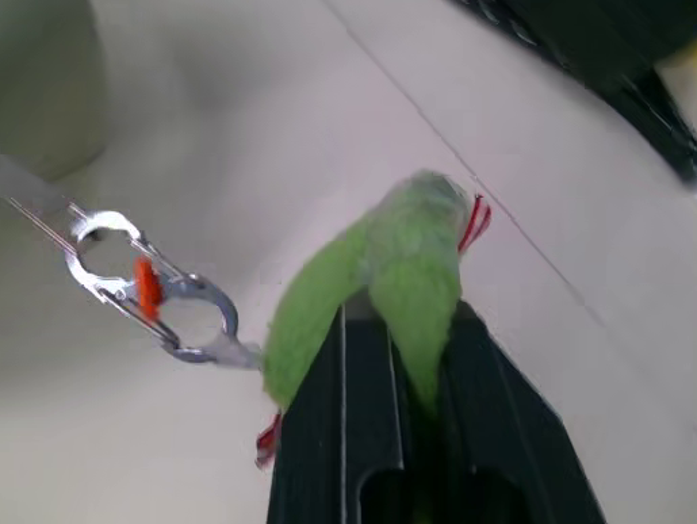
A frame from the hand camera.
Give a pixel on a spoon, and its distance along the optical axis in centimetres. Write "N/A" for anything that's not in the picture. N/A
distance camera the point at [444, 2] Approx. 38.9 cm.
